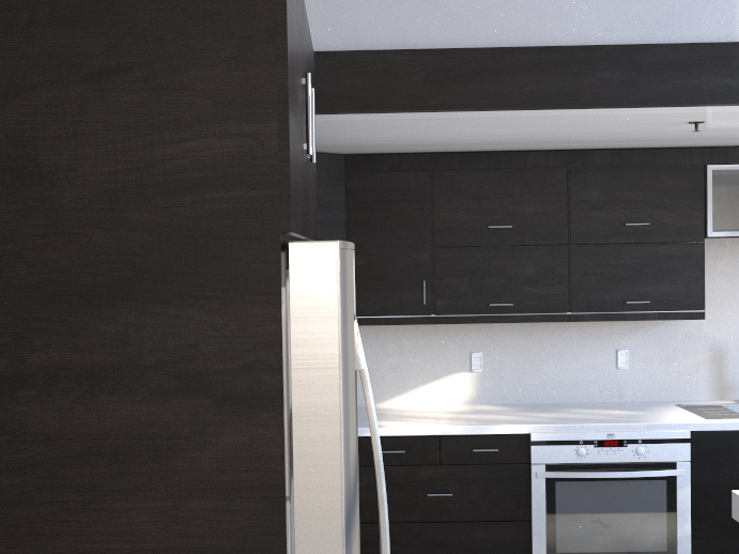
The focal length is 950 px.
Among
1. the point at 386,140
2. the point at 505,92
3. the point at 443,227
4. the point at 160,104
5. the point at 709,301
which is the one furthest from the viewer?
the point at 709,301

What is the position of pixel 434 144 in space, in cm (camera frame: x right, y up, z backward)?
(32, 65, -472)

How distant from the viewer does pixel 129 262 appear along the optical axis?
43.8 inches

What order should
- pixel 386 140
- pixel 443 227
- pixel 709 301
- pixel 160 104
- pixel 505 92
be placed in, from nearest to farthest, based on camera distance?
pixel 160 104, pixel 505 92, pixel 386 140, pixel 443 227, pixel 709 301

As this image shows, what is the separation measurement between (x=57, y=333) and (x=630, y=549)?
13.7ft

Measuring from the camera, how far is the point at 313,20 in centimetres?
302

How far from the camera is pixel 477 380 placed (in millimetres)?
5399

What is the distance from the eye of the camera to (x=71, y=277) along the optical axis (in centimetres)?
111

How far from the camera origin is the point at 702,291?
508 cm

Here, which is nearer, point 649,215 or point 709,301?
point 649,215

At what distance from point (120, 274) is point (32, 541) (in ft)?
1.11

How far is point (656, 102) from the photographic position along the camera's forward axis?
3022 mm

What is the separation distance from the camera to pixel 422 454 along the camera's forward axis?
186 inches

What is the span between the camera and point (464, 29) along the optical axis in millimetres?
3031

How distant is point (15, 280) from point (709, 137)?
4170 mm

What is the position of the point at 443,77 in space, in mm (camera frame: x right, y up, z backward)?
(232, 629, -3008)

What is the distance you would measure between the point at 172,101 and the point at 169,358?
30 cm

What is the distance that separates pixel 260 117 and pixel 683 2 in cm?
233

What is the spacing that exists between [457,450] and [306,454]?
369 cm

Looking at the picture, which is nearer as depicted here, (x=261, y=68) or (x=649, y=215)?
(x=261, y=68)

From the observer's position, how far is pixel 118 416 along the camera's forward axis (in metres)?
1.12

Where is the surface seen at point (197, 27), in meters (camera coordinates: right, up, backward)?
(-0.20, 0.29, -1.11)

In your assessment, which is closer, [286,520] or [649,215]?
[286,520]
